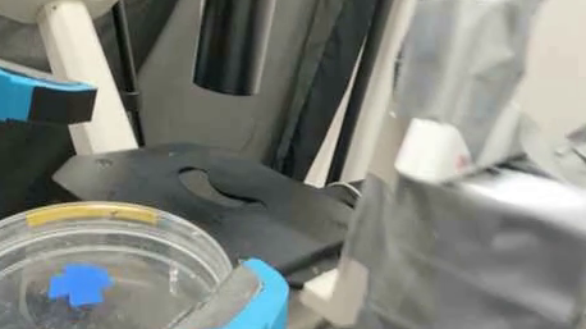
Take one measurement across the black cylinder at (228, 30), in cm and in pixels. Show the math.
Physical size: about 4.3 cm
Edge pixels: (201, 26), (267, 38)
Size in the image = sqrt((267 - 201)^2 + (38 - 26)^2) = 67 px
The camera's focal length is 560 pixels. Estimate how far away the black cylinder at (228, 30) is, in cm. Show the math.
Distance from the camera = focal length * physical size / size in the image = 560 * 4.3 / 67 = 35.9 cm
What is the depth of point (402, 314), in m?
0.281
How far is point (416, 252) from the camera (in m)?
0.271
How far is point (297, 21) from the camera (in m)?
1.184
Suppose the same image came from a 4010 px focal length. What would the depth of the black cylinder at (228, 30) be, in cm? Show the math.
Distance from the camera = focal length * physical size / size in the image = 4010 * 4.3 / 67 = 257.4 cm
